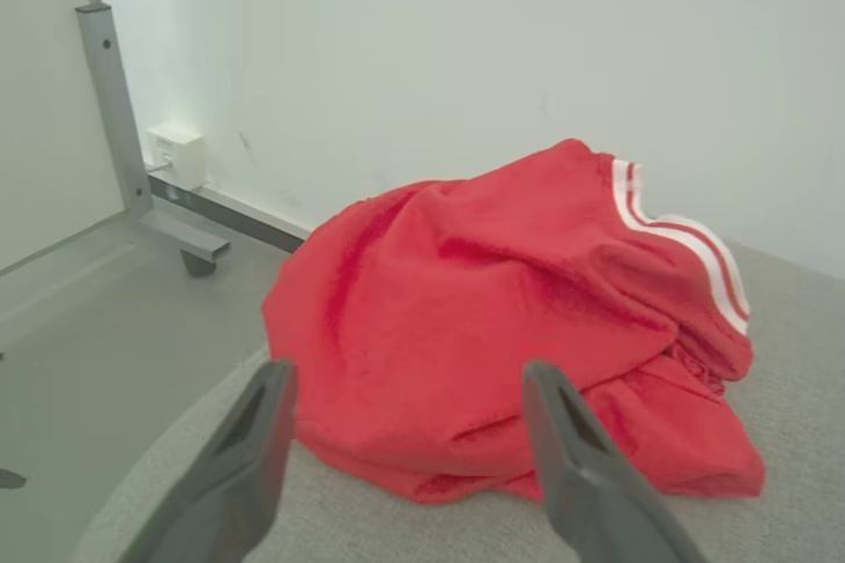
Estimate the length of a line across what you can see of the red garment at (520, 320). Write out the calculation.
Real size ≈ 23.8 cm
Endpoints: (266, 325), (748, 316)
Size in the image = √((748 - 266)² + (325 - 316)²) = 482 px
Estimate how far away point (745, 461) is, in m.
0.226
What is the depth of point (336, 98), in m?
0.775
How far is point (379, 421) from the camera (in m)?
0.221
